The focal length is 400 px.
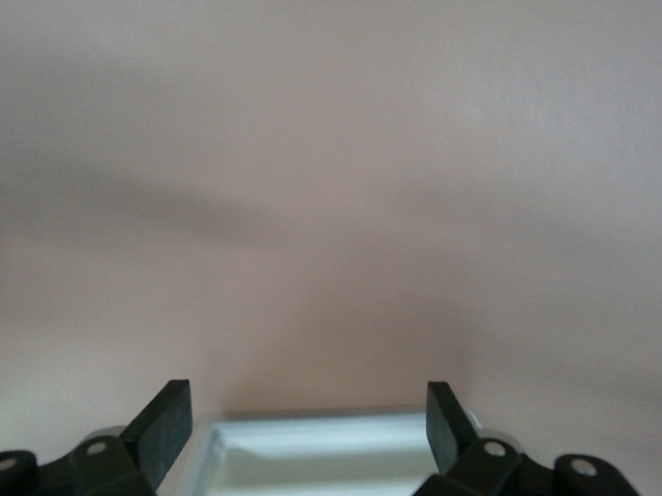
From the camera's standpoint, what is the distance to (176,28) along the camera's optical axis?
0.291m

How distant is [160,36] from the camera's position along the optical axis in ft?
0.961

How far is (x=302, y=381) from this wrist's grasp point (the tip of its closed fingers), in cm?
26.2

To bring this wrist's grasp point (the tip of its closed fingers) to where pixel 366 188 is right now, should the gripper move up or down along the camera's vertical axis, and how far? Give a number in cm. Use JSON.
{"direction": "up", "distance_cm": 11.6}

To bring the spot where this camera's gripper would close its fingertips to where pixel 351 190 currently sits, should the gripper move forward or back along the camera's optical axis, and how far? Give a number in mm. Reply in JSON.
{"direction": "forward", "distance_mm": 176}

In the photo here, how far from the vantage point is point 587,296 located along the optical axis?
0.385 meters

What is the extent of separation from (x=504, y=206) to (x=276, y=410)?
0.308m

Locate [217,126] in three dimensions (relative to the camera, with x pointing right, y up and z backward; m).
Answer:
(-0.093, 0.100, -0.318)

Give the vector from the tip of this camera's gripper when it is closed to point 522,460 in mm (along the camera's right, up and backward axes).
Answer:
(60, 7, 59)

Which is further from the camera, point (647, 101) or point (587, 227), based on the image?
point (587, 227)

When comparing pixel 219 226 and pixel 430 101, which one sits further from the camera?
pixel 219 226

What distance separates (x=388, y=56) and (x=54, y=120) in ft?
0.871

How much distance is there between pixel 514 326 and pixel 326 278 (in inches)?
7.65

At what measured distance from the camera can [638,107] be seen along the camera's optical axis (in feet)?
1.048

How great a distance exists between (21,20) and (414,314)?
391mm

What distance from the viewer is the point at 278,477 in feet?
1.387

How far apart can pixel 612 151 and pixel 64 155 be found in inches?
17.82

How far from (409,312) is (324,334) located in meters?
0.085

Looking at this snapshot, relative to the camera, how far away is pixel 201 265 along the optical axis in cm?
36.3

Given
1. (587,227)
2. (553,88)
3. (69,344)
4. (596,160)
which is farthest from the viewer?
(69,344)

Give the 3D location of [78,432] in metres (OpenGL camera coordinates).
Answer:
(-0.280, -0.197, -0.435)

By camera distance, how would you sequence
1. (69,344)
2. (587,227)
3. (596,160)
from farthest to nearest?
(69,344) → (587,227) → (596,160)

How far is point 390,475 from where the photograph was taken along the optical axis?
17.16 inches

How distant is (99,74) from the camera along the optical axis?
30.2 centimetres

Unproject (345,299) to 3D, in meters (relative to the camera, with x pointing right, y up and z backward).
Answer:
(0.011, -0.044, -0.379)

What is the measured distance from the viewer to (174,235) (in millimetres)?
351
